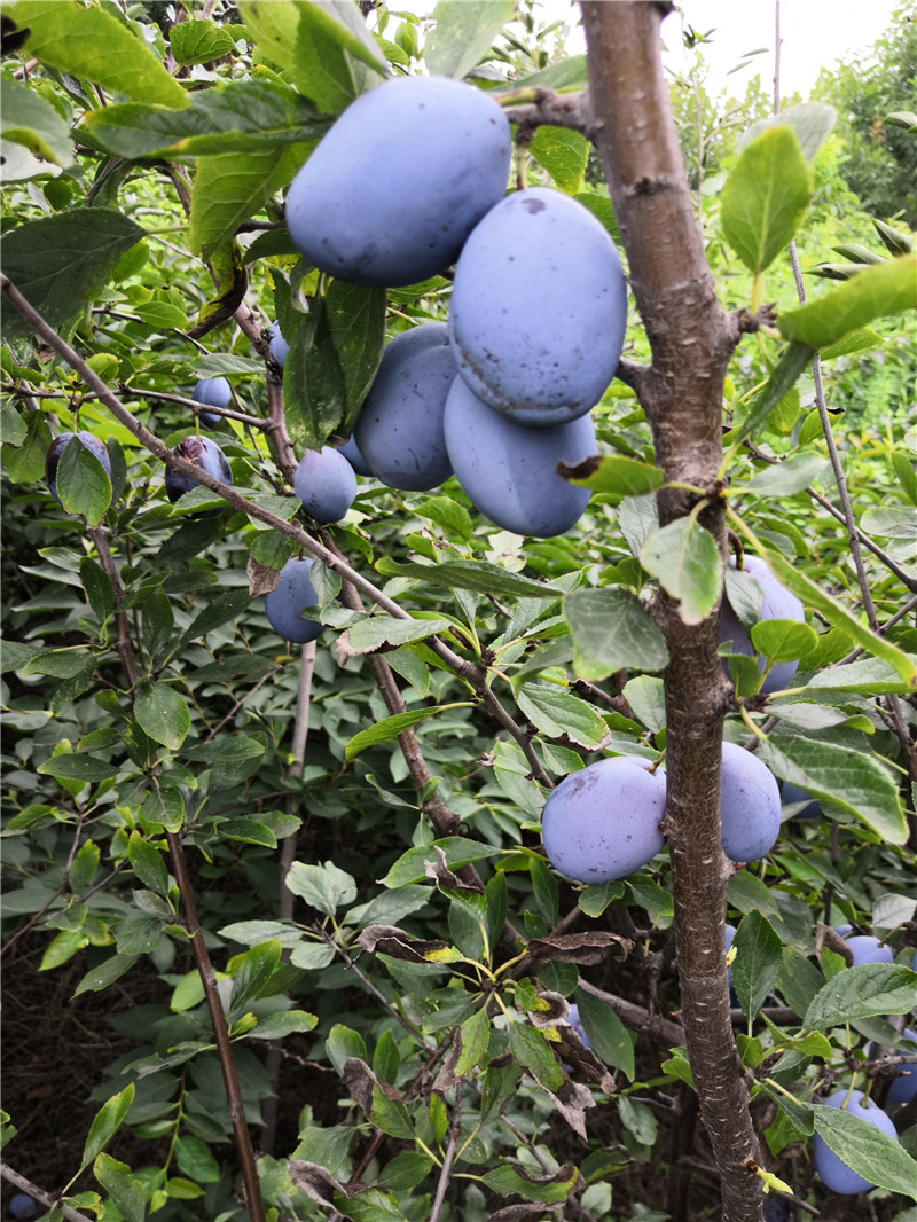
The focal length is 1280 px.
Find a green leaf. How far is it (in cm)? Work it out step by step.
Location: (211, 124)
Opposite edges: (88, 131), (326, 118)
Apparent size = √((326 − 88)² + (131 − 118)²) = 238 px
Real size ≈ 4.9 cm
Depth = focal length × real size / apparent size = 1280 × 4.9 / 238 = 26.4 cm
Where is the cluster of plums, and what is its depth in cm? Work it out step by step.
Location: (495, 312)
Opposite edges: (389, 80), (554, 532)
Apparent size = √((554 − 389)² + (532 − 80)²) = 481 px
Real size ≈ 9.9 cm
Depth = focal length × real size / apparent size = 1280 × 9.9 / 481 = 26.3 cm
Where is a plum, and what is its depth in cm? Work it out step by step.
Location: (539, 310)
Opposite edges: (537, 424), (539, 187)
Apparent size = √((539 − 537)² + (424 − 187)²) = 237 px
Real size ≈ 4.8 cm
Depth = focal length × real size / apparent size = 1280 × 4.8 / 237 = 25.9 cm
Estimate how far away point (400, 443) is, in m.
0.312
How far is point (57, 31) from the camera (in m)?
0.299
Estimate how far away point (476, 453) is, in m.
0.285
